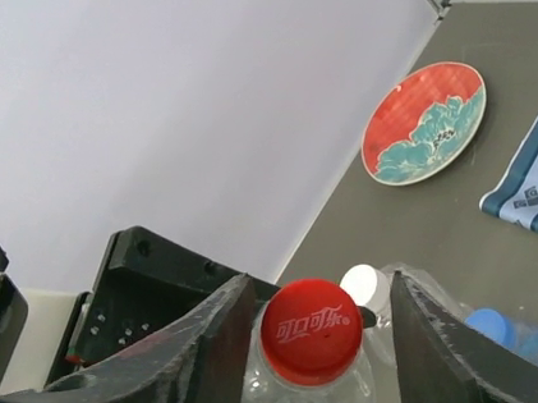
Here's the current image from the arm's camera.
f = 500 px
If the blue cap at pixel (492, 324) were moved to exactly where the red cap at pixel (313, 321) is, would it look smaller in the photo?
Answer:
No.
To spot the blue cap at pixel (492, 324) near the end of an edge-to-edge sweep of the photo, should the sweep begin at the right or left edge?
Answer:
Left.
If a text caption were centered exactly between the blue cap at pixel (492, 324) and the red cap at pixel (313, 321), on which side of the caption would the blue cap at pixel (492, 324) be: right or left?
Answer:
Right.
